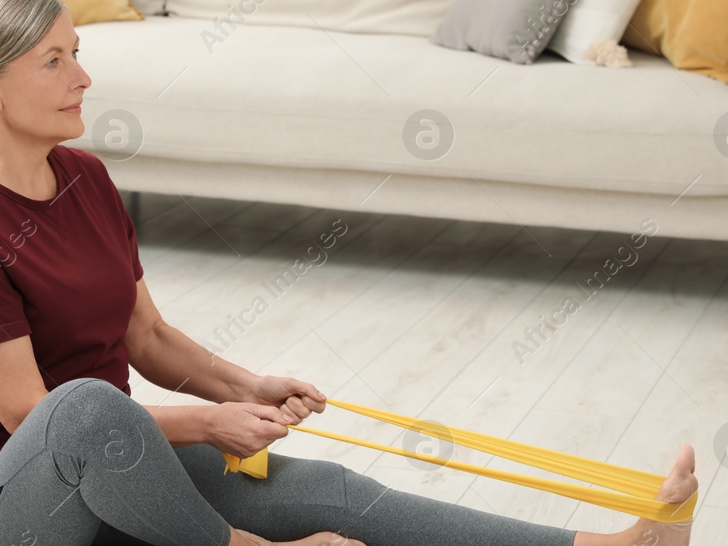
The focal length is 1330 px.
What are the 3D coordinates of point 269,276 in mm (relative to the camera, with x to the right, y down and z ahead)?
(-239, 10, 3361)

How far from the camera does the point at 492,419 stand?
2499mm

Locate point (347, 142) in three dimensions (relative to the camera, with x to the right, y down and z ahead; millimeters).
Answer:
(-40, -318, 3242)

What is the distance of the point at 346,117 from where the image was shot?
10.6 feet

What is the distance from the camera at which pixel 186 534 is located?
5.46ft

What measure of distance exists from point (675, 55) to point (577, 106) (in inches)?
14.9

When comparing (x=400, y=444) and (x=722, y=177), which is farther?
(x=722, y=177)

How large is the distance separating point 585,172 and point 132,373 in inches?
45.2

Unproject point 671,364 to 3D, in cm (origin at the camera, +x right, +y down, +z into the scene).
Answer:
(64, 19, 280)

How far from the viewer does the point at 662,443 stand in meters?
2.41

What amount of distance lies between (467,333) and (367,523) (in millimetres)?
1208

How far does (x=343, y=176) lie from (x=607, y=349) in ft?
2.72

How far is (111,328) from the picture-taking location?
69.7 inches

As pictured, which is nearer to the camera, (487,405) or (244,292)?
(487,405)

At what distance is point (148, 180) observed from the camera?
3.47 m

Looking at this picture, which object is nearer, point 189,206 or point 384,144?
point 384,144

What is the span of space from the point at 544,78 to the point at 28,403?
1.92 metres

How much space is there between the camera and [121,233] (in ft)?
6.07

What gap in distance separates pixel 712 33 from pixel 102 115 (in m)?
1.54

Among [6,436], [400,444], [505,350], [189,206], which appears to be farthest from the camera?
[189,206]

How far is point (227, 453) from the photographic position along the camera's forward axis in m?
1.72

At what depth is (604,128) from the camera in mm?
3087

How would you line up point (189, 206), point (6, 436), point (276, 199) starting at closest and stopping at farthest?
1. point (6, 436)
2. point (276, 199)
3. point (189, 206)
